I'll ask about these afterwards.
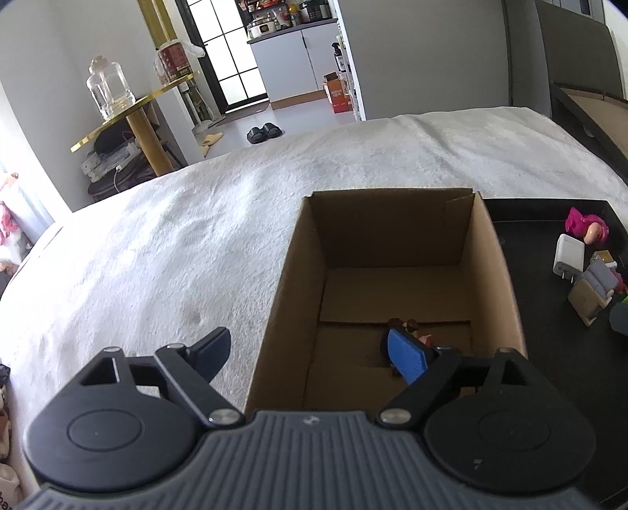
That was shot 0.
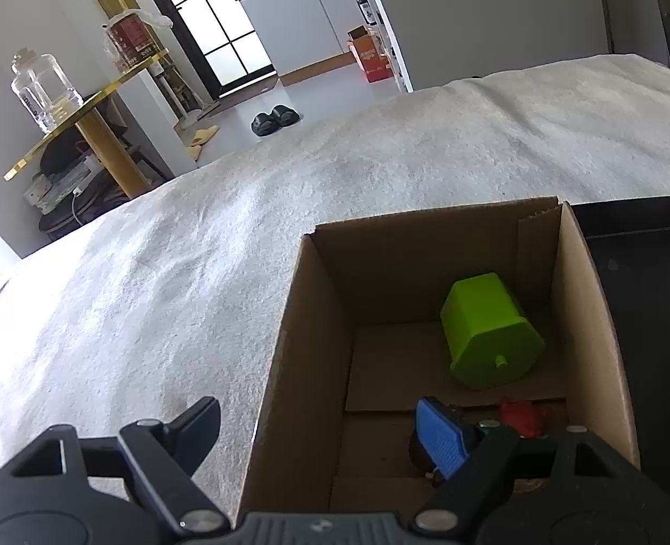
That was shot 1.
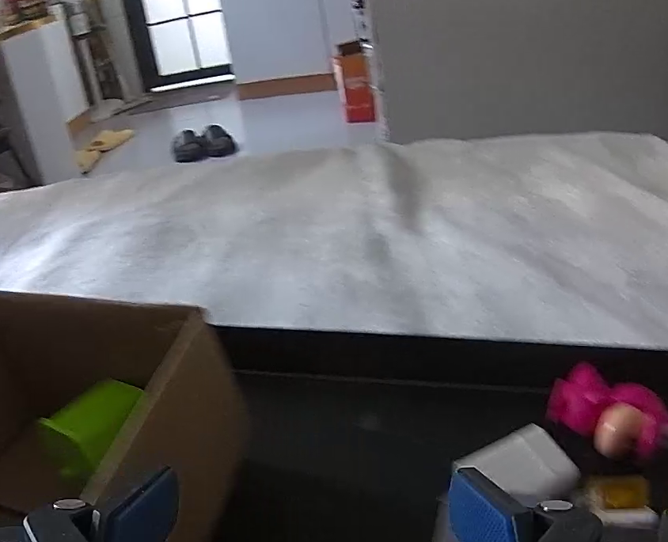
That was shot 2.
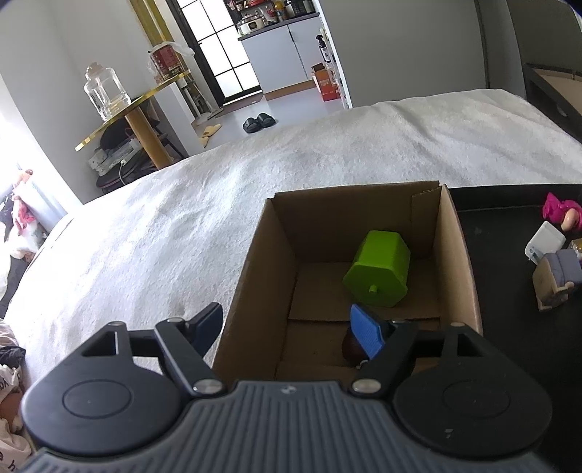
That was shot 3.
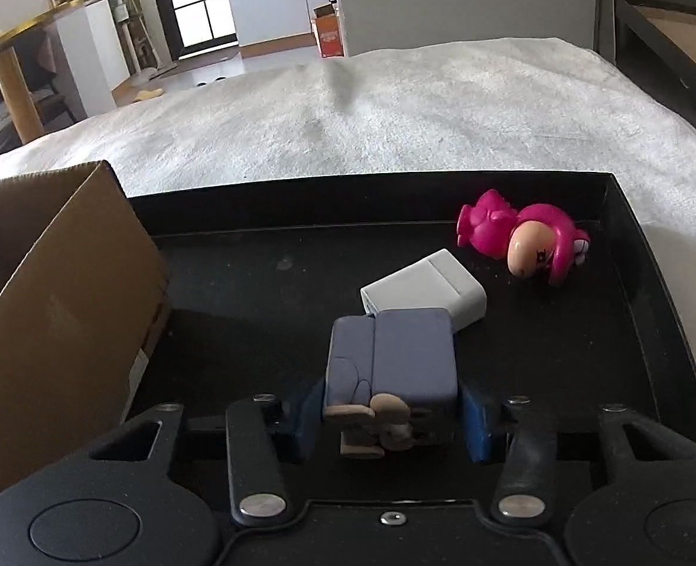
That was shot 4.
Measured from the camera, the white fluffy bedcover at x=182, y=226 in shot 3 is 0.48 metres away.
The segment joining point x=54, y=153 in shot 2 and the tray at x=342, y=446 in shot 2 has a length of 1.89 metres.
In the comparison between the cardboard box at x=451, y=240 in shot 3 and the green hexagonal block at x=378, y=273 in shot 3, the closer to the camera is the cardboard box.
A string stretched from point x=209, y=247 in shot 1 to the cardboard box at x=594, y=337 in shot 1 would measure 0.45 metres.
